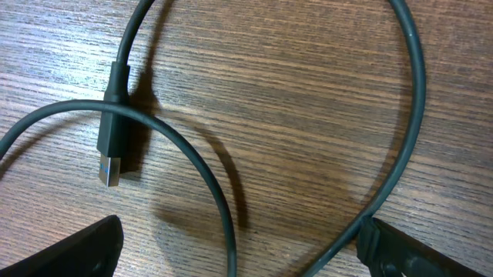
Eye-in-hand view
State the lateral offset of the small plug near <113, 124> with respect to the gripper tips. About 5.2 cm to the left, I think.
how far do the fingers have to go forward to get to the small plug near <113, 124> I'd say 2.1 cm.
